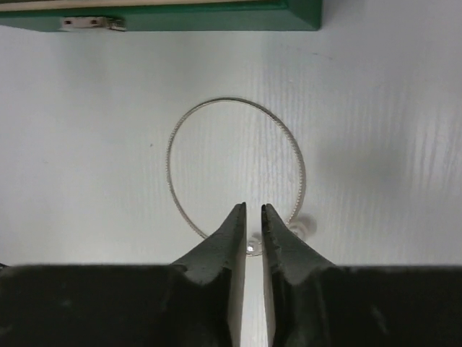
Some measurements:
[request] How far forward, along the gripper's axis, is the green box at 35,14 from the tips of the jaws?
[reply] 9.9 cm
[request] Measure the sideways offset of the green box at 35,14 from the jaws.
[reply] Left: 12.3 cm
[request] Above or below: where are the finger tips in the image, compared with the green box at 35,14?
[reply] Below
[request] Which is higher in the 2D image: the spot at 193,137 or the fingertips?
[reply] The spot at 193,137
